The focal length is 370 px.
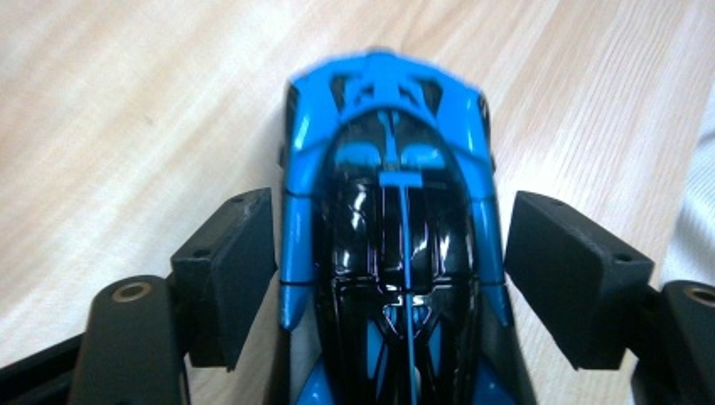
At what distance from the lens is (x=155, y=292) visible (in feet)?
0.204

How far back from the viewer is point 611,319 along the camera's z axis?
6.7cm

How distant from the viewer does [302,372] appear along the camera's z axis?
0.083m

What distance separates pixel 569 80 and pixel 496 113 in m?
0.041

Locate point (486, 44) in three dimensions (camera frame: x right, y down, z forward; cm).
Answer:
(5.8, -7.1, 16.4)

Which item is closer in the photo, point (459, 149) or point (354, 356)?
point (354, 356)

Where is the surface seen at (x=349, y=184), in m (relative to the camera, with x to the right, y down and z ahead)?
(-0.002, -0.005, 0.098)

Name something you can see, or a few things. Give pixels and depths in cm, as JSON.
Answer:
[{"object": "blue toy car", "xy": [392, 245], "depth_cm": 9.0}]

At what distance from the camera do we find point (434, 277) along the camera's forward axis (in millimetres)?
88

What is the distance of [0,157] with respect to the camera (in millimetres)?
126

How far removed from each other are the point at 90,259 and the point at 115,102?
0.197 feet

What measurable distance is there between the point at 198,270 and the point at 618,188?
15.3 cm

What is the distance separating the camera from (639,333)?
0.064m

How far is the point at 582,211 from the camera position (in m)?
0.137

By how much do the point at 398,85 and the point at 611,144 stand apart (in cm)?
9.7

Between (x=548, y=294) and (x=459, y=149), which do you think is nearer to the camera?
(x=548, y=294)

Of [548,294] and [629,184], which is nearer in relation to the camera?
[548,294]

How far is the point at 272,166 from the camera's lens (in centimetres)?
13.3
